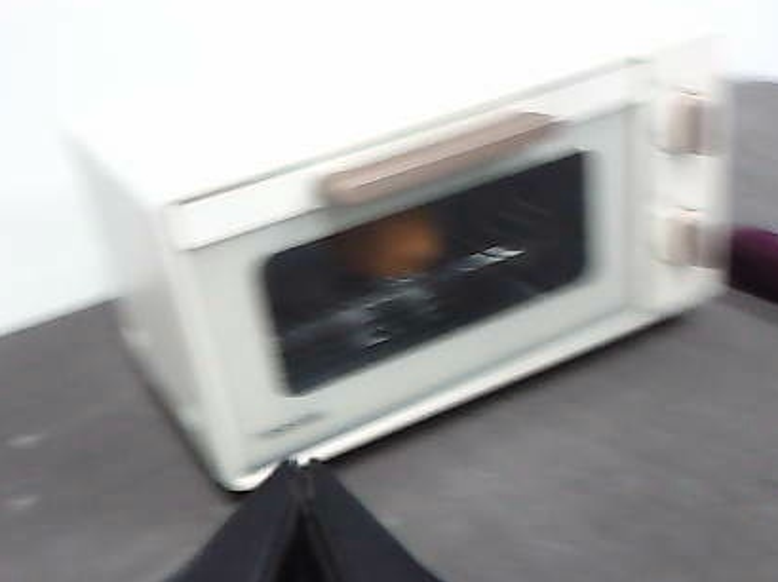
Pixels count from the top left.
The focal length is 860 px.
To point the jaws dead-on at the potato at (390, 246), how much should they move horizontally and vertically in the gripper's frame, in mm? Right 48 mm, then down 57 mm
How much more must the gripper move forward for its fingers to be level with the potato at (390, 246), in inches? Approx. 13.4 in
